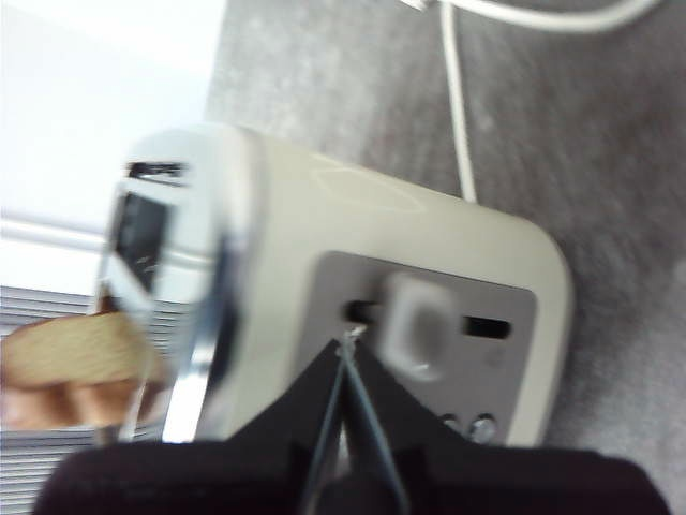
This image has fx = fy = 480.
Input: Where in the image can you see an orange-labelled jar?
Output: not visible
Input: Locate a button and estimate the distance from the camera (centimetres).
Output: (413, 325), 14.9 centimetres
Input: Which object, the spot at (179, 146) or the spot at (272, 337), has more distance to the camera?
Output: spot at (179, 146)
Input: Find the distance between the spot at (176, 414) and the camera. Measure in centimetres. Number only.
Output: 14.2
